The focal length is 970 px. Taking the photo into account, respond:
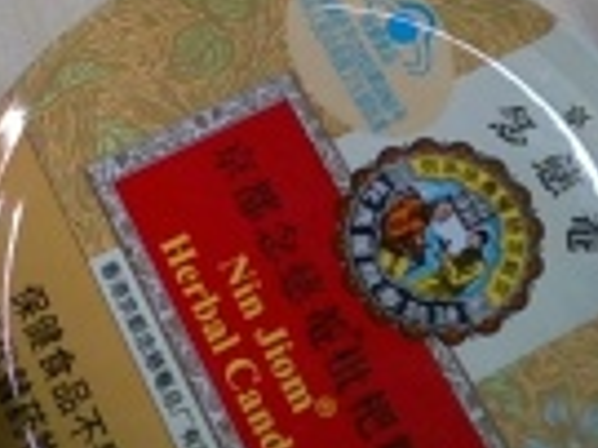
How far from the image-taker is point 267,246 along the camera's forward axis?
75 millimetres

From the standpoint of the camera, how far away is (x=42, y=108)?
0.076 meters

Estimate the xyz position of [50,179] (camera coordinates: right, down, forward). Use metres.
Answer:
(-0.020, -0.004, 0.075)

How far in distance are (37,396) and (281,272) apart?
20mm

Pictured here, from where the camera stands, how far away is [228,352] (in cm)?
7.2

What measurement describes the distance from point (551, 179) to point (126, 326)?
3.5 centimetres

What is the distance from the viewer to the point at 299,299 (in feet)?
0.242

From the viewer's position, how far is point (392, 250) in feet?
0.246

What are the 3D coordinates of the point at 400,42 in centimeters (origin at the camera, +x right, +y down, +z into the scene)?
(0.8, -1.5, 7.9)

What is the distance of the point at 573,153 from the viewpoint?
0.078 metres

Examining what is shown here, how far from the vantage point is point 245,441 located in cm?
7.1

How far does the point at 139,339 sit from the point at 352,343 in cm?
1.6

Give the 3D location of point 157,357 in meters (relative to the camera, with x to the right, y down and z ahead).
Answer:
(-0.011, 0.010, 0.072)

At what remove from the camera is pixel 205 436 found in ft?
0.233

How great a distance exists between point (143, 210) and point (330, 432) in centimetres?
2.2

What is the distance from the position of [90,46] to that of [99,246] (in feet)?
0.055

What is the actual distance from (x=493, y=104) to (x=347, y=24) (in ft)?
0.044

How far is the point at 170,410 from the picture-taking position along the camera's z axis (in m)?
0.071
